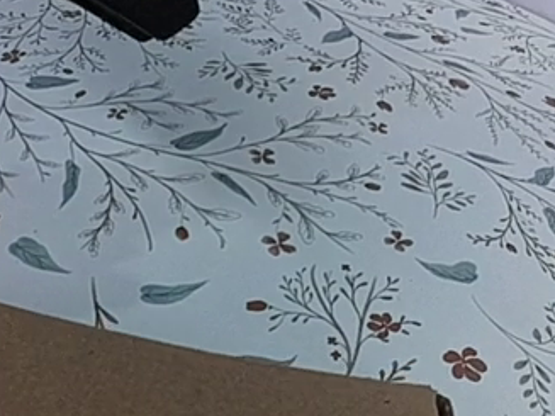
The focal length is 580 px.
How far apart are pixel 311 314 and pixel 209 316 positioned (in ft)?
0.129

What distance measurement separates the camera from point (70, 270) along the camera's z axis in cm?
22.5

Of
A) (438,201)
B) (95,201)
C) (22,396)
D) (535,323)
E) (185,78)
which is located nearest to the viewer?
(22,396)

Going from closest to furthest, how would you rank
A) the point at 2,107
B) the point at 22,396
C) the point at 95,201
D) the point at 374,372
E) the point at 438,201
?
the point at 22,396 < the point at 374,372 < the point at 95,201 < the point at 438,201 < the point at 2,107

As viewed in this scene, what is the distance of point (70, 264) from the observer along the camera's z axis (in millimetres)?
228

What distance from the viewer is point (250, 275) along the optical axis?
0.234 metres

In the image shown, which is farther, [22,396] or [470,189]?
[470,189]

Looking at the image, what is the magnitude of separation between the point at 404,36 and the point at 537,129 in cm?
13.8

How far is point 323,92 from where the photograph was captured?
0.352m

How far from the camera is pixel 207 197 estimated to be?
10.54 inches

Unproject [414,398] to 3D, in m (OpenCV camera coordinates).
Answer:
(0.026, 0.036, 0.104)

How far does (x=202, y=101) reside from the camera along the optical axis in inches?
13.03

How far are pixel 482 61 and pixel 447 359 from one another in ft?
0.929

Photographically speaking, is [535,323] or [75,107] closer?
[535,323]

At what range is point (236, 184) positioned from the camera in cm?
27.6

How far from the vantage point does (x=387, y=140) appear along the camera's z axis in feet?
1.052

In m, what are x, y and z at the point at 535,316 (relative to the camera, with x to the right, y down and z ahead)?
(0.111, 0.047, 0.231)

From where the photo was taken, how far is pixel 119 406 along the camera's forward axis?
8.8cm

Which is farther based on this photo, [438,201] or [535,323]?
[438,201]

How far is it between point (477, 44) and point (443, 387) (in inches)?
13.03

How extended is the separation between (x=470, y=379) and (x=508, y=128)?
0.198 metres

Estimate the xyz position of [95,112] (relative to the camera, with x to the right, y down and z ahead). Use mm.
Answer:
(-102, -53, 311)

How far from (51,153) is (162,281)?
0.104 m
